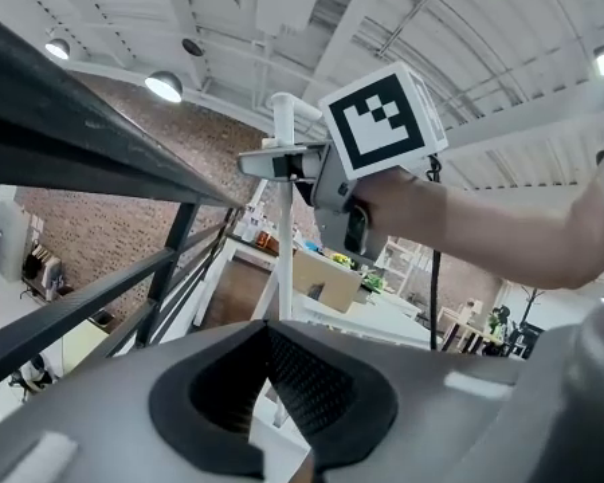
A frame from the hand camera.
Measure the spot at pixel <77, 148> to the spot at pixel <381, 336>, straight line. Give it in centimetres.

~99.5 cm

Find the depth of the spot at pixel <85, 340>. Give it in centimetres.

~148.3 cm

Which one is closer to the lens, the spot at pixel <167, 86> or the spot at pixel <381, 336>, in this image?

The spot at pixel <381, 336>

The spot at pixel <381, 148> and the spot at pixel <160, 160>: which one is nearer to the camera?

The spot at pixel <381, 148>

Which is closer to where the photo was taken from, the spot at pixel <222, 75> or the spot at pixel <77, 148>?

The spot at pixel <77, 148>

